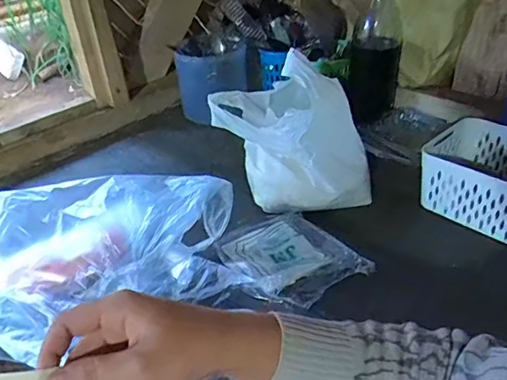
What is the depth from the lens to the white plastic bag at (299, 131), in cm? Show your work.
Opposite edges: (286, 54), (370, 203)
True size across the line of sight ~ 24.5 cm
Apparent size = sqrt((370 - 286)**2 + (203 - 54)**2) = 171 px
Focal length ~ 480 px
Distance from the camera = focal length * true size / apparent size = 480 * 24.5 / 171 = 68.8 cm
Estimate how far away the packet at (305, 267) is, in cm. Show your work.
Opposite edges: (222, 262), (373, 262)
True size across the line of sight ~ 18.9 cm
Apparent size = 373 - 222 = 151 px
Distance from the camera = focal length * true size / apparent size = 480 * 18.9 / 151 = 60.1 cm
